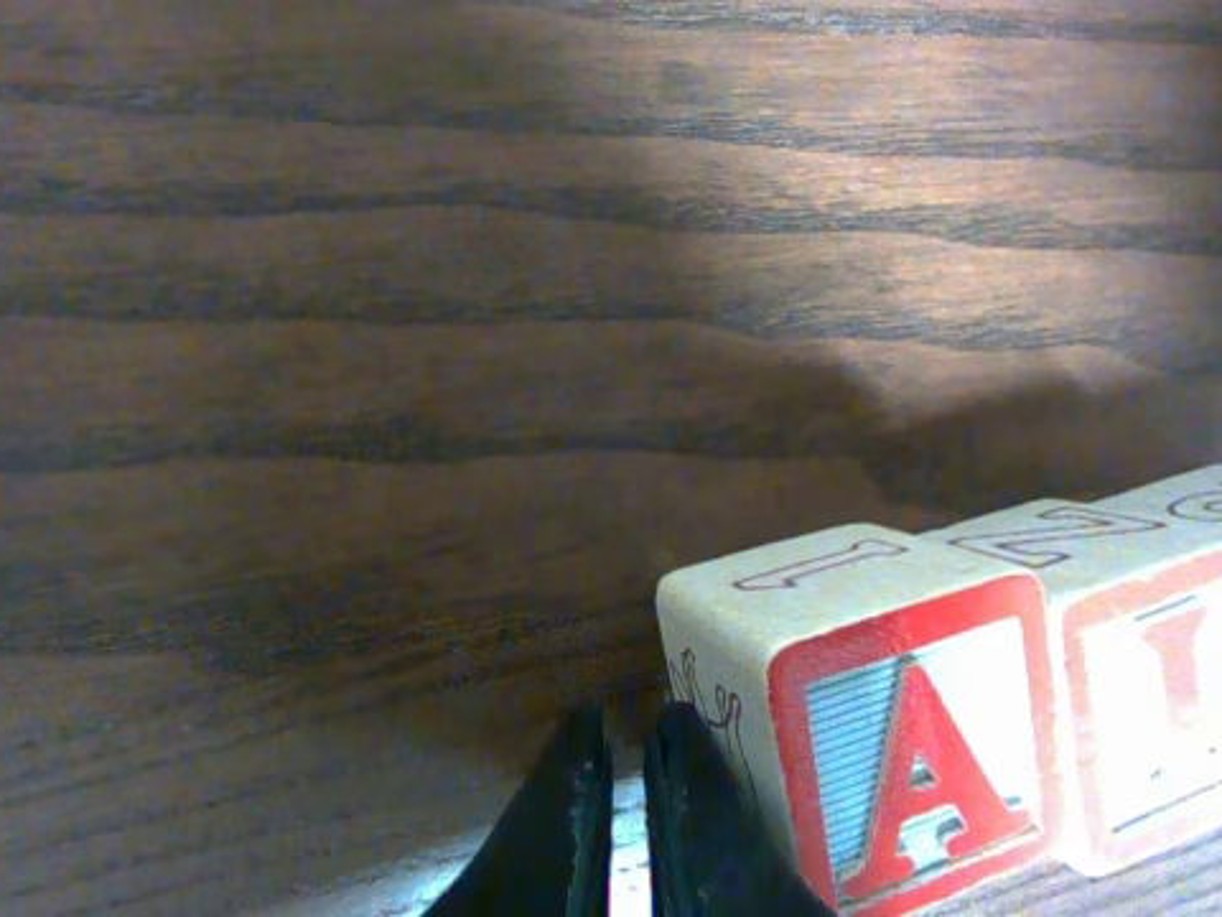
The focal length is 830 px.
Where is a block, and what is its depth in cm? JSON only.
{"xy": [851, 635], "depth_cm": 7.2}
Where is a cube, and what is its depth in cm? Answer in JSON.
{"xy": [1167, 607], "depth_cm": 8.2}
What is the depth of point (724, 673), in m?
0.080
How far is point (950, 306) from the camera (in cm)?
10.7
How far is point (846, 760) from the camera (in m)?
0.073
